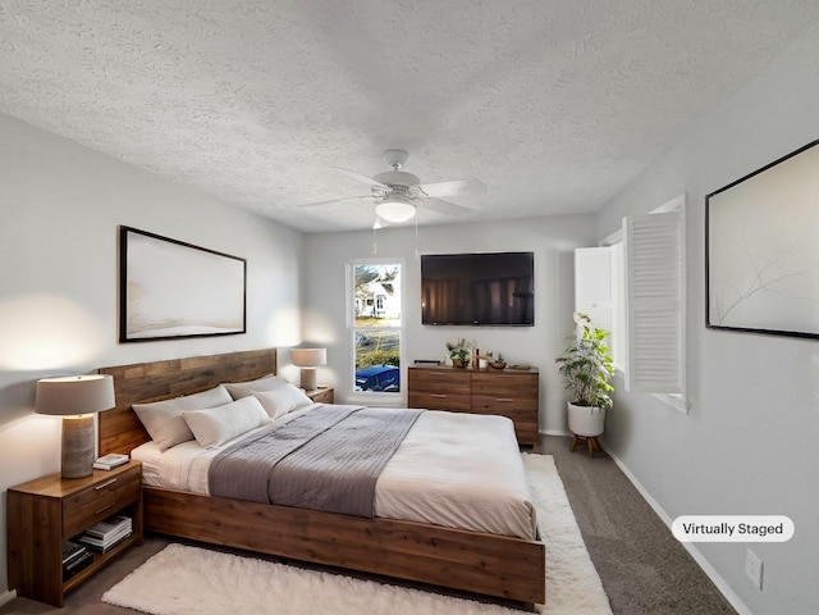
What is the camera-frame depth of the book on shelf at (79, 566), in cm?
213.7
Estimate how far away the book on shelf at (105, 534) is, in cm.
233.2
